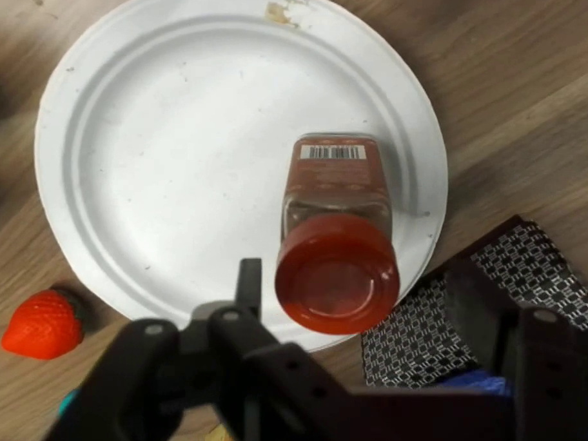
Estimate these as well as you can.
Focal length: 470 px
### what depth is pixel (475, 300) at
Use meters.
0.147 meters

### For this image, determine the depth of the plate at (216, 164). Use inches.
10.3 inches

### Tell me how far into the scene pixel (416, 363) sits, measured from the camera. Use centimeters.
24.3 centimeters

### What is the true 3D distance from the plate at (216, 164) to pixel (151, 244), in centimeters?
7.1 centimeters

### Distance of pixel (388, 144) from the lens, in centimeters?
23.8 centimeters

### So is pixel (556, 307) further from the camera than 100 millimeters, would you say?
yep

